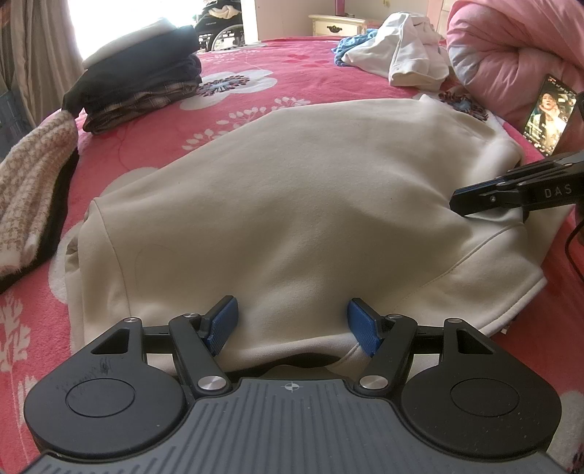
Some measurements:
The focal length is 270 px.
farther item, the cream sweatshirt located at (292,201) vs the pink flowered bed cover located at (310,58): The pink flowered bed cover.
pixel (182,393) camera range: 2.2 inches.
pixel (309,272) ↔ the cream sweatshirt located at (292,201) distance: 2.0 inches.
